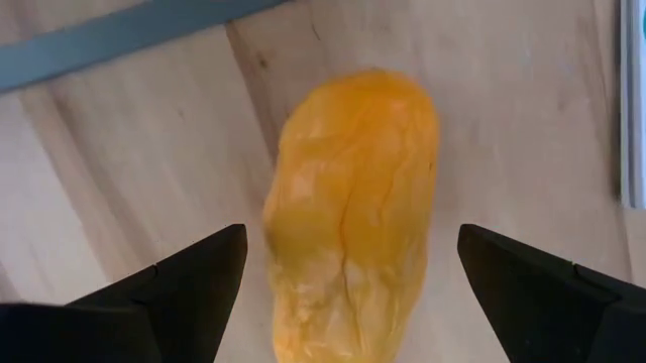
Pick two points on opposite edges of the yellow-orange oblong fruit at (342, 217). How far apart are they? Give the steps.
Actual span ≈ 5.0 cm
Endpoints: (263, 209), (428, 227)
Apparent span = √((428 - 263)² + (227 - 209)²) = 166 px
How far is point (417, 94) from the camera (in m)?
0.09
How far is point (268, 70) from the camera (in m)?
0.13
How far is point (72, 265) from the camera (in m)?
0.15
